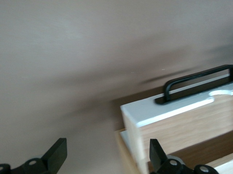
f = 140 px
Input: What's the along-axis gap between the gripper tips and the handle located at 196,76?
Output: Roughly 11.8 cm.
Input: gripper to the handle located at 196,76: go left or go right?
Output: Right.
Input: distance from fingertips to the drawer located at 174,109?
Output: Roughly 13.4 cm.
